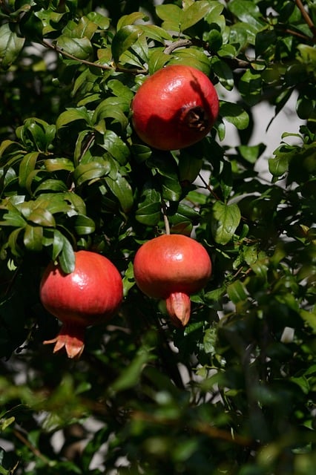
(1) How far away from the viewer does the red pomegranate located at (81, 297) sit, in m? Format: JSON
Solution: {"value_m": 1.10}
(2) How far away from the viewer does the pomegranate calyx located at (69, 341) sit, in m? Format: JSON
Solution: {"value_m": 1.15}
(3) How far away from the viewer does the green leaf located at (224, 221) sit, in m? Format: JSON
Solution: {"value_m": 1.29}
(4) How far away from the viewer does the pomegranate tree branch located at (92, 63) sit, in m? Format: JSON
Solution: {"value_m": 1.27}
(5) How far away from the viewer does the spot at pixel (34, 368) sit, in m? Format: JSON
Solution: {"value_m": 1.63}
